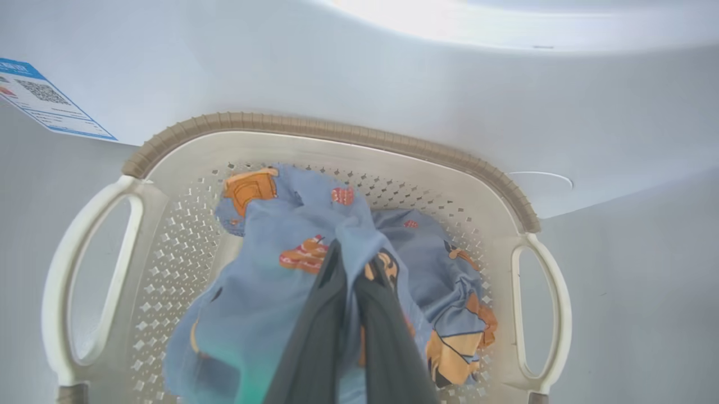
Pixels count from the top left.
Q1. Please compare the surface at [596, 275] and the surface at [351, 59] and say which is nearer to the camera.
[A] the surface at [351, 59]
[B] the surface at [596, 275]
A1. A

Q2. whether the surface at [141, 47] is farther from the viewer than the surface at [215, 159]
[A] Yes
[B] No
A2. B

Q3. What is the range offset of the surface at [127, 112] behind the surface at [586, 108]?
[A] 0.057 m
[B] 0.031 m
[C] 0.106 m
A3. A

Q4. Is the surface at [136, 256] nearer than 0.11 m to the camera or not?
[A] Yes
[B] No
A4. B

